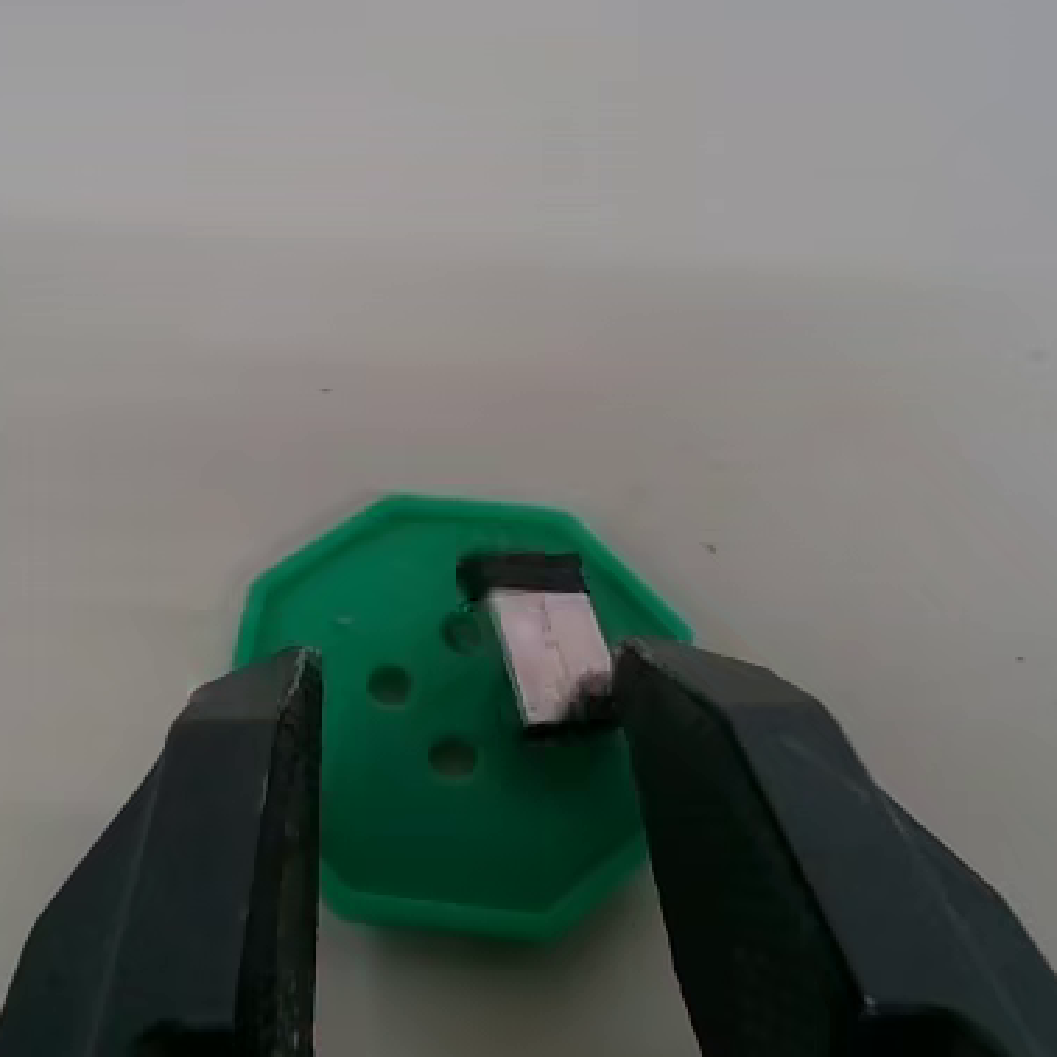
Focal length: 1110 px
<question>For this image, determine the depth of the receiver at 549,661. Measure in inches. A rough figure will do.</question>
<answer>4 inches.</answer>
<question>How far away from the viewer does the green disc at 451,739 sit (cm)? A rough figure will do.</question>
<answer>11 centimeters.</answer>
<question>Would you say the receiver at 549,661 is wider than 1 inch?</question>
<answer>No.</answer>
